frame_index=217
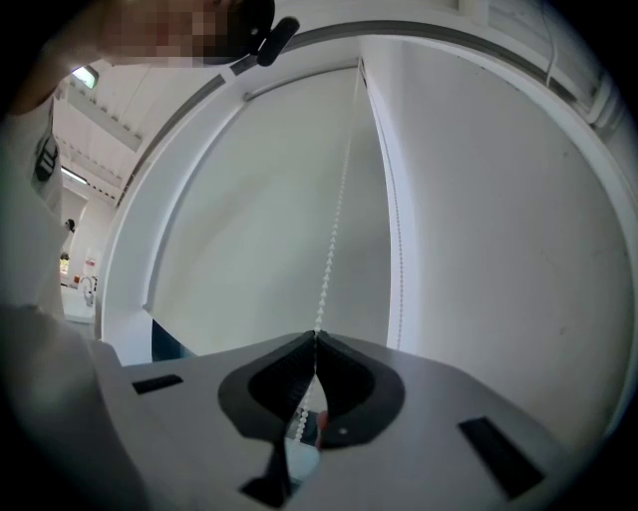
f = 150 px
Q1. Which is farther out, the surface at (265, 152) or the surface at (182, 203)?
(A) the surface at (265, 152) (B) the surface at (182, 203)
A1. (B)

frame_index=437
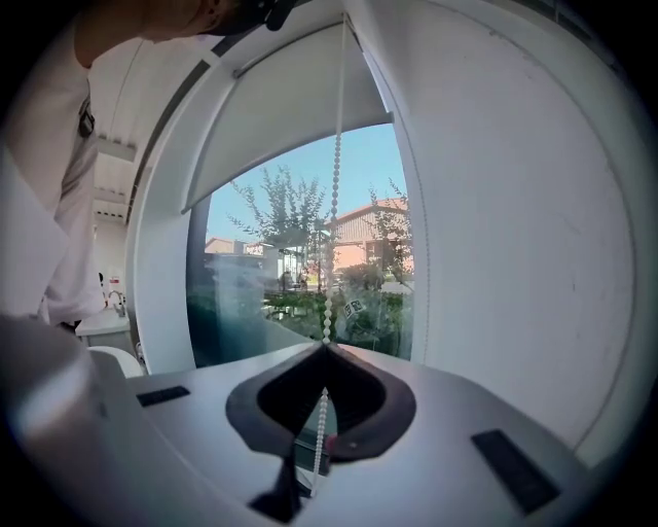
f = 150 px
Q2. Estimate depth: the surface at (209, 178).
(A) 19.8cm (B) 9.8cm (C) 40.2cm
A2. (C)

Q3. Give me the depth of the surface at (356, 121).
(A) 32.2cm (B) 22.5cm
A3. (B)

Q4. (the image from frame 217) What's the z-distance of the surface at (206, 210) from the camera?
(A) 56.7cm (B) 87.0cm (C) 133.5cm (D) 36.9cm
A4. (D)

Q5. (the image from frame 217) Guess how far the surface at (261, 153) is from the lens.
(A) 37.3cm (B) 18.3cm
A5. (A)

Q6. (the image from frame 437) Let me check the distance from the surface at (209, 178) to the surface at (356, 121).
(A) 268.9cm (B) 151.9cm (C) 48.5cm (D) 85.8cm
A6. (C)

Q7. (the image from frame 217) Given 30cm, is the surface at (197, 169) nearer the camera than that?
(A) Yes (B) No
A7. (B)

